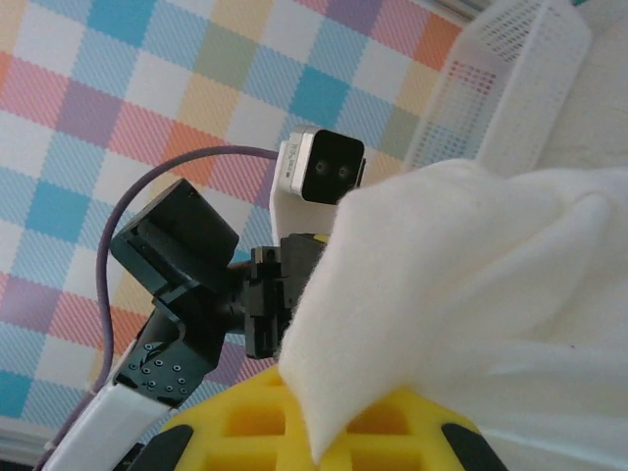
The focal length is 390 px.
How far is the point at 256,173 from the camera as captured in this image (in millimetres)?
678

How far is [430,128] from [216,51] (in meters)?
0.396

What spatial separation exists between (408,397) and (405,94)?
708mm

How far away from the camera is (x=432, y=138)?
0.704 m

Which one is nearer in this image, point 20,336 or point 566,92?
point 566,92

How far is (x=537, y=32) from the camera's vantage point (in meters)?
0.451

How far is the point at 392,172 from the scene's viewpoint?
71.7 centimetres

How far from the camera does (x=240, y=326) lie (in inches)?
10.25

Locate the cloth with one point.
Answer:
(491, 294)

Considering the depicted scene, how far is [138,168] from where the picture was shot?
2.133ft

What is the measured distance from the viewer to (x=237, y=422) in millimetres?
71

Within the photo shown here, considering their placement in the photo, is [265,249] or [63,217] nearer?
[265,249]

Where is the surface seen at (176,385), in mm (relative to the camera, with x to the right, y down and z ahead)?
(-100, 111, 288)

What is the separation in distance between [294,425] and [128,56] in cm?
70.8

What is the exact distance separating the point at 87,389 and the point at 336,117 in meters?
0.671

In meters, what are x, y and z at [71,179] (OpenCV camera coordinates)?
(-0.399, -0.097, 0.641)

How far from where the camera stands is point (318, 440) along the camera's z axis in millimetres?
62

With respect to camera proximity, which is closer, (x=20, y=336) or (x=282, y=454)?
(x=282, y=454)
